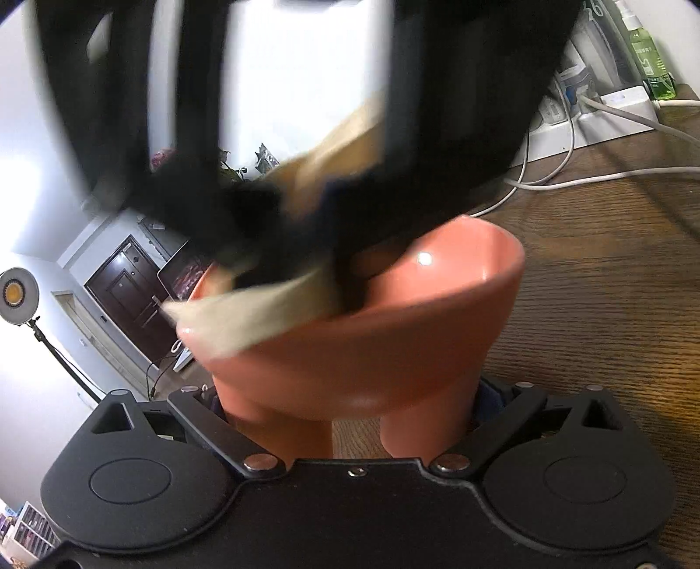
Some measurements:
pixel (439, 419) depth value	9.4 centimeters.
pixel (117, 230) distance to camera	415.3 centimeters.
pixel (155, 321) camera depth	450.2 centimeters.
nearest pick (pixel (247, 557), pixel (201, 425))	Pixel (247, 557).
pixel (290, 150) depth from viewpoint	102.7 centimeters.
